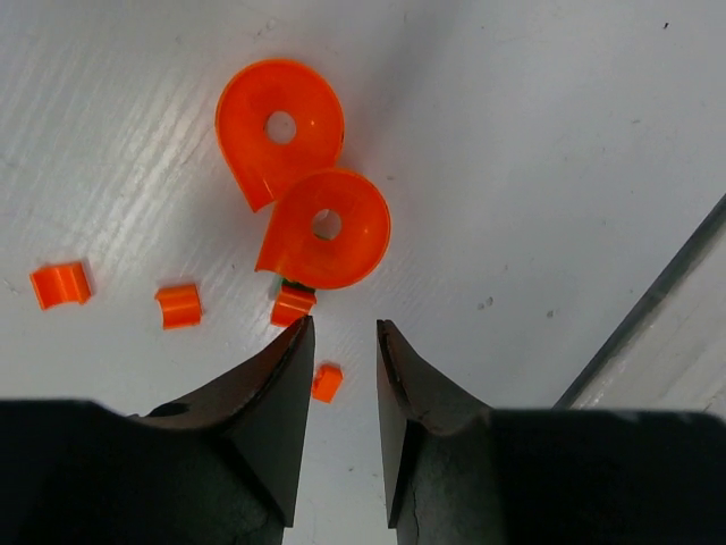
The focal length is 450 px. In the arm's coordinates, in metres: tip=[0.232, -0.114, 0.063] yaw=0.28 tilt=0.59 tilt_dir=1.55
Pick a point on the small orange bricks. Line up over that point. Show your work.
Small orange bricks: at (293, 304)
Spot straight below the gripper: (331, 294)
Offset right in the image: about -0.015 m
Offset up in the image: about -0.009 m
Image right, in the arm's axes = (cos(yaw), sin(yaw)) = (cos(0.28), sin(0.28)) = (0.961, 0.276)
Image up, in the arm's axes = (-sin(yaw), cos(yaw)) = (-0.276, 0.961)
Move = offset right * image right + offset up * image up = -0.015 * (0.961, 0.276) + (-0.009) * (-0.276, 0.961) = (-0.012, -0.013) m
Target = tip + move = (0.232, -0.114) + (-0.012, -0.013) = (0.220, -0.127) m
Distance to move = sqrt((-0.012)^2 + (-0.013)^2) = 0.018 m
Lined up before the move (within 0.02 m)? 0.018 < 0.02, so yes
